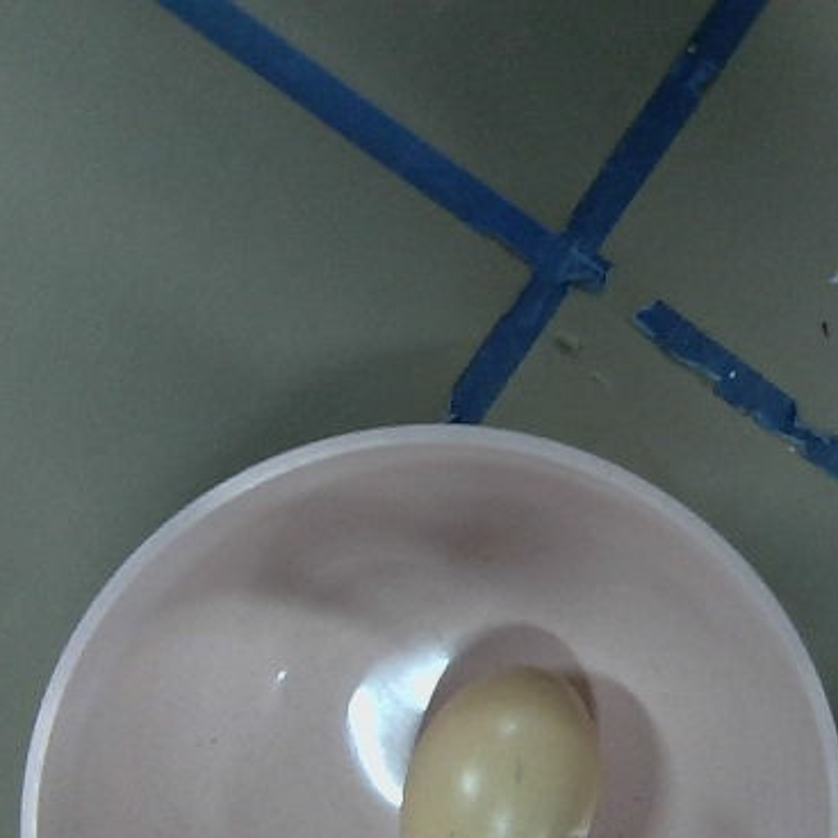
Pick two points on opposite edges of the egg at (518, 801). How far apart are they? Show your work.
True size: about 4.0 cm
Edge pixels: (409, 774), (590, 819)
Size in the image = sqrt((590 - 409)^2 + (819 - 774)^2) = 187 px
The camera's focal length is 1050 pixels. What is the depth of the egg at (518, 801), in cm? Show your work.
Distance = focal length * true size / size in the image = 1050 * 4.0 / 187 = 22.5 cm
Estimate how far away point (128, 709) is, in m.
0.204
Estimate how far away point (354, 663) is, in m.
0.245
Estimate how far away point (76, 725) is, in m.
0.191
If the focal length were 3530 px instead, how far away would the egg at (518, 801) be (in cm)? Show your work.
Distance = focal length * true size / size in the image = 3530 * 4.0 / 187 = 75.5 cm
